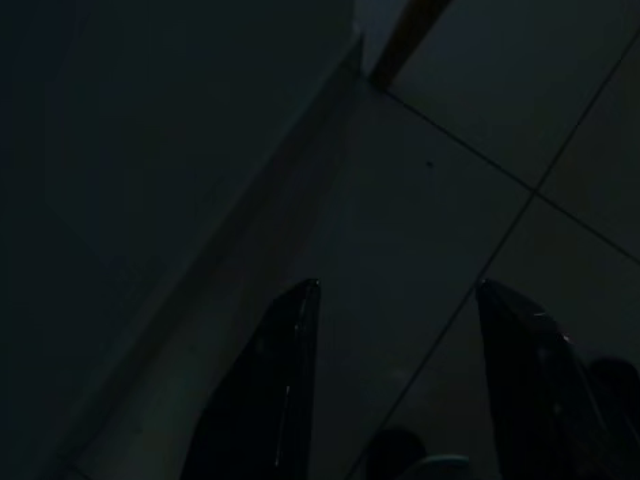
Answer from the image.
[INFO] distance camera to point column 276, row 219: 70.0 cm
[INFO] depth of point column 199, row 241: 60.5 cm
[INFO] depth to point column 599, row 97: 70.4 cm
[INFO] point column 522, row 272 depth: 65.9 cm
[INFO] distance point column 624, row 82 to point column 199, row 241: 58.9 cm
